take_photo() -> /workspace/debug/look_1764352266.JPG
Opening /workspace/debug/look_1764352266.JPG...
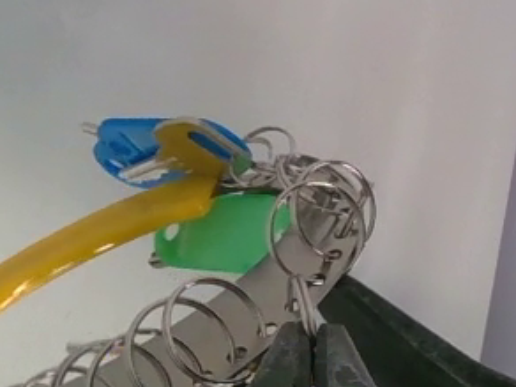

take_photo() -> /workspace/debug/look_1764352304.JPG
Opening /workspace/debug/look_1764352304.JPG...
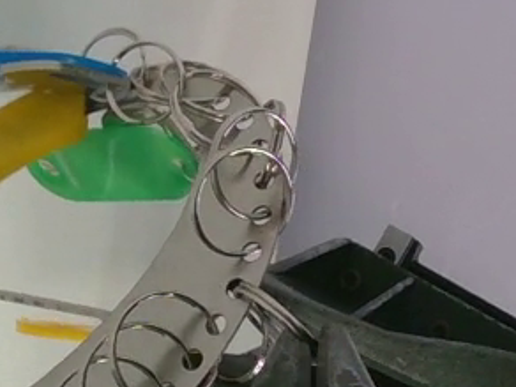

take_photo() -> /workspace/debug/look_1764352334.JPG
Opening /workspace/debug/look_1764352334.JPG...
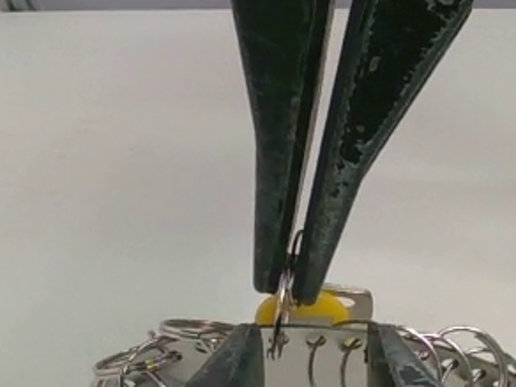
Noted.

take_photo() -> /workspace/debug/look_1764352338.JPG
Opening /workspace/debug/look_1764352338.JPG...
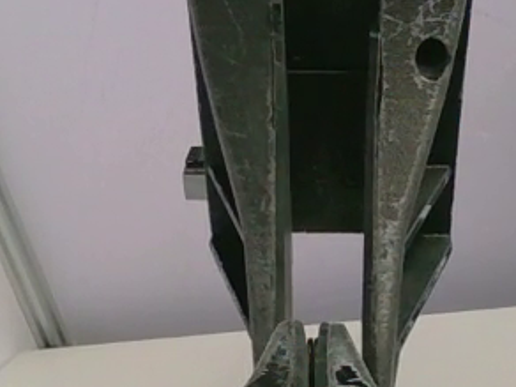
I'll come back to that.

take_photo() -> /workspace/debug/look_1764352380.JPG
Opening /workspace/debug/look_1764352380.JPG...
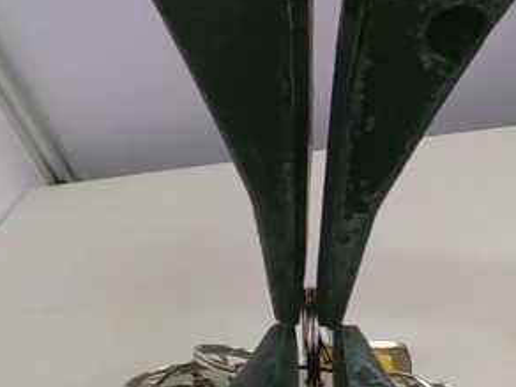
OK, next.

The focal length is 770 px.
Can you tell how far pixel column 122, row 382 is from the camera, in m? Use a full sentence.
In this image, the depth of pixel column 122, row 382 is roughly 0.611 m.
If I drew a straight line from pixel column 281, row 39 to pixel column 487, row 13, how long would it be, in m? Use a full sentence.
The distance separating pixel column 281, row 39 and pixel column 487, row 13 is roughly 0.025 m.
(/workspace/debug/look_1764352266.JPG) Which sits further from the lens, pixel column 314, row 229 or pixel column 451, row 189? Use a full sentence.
Between pixel column 451, row 189 and pixel column 314, row 229, the one lying at greater depth is pixel column 451, row 189.
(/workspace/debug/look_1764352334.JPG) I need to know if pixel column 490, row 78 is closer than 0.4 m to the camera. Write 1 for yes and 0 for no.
0
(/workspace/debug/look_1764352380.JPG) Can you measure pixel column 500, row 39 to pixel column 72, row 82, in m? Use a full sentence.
Pixel column 500, row 39 and pixel column 72, row 82 are 0.486 m apart.
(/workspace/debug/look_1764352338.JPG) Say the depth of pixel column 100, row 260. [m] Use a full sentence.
The depth at pixel column 100, row 260 is 0.956 m.
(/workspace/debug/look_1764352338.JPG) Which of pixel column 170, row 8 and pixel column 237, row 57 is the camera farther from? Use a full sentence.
Comparing pixel column 170, row 8 with pixel column 237, row 57, the object at greater depth is pixel column 170, row 8.
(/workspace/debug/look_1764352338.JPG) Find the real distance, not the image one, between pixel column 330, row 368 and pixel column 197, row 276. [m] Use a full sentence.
Pixel column 330, row 368 and pixel column 197, row 276 sit about 0.813 m from each other.
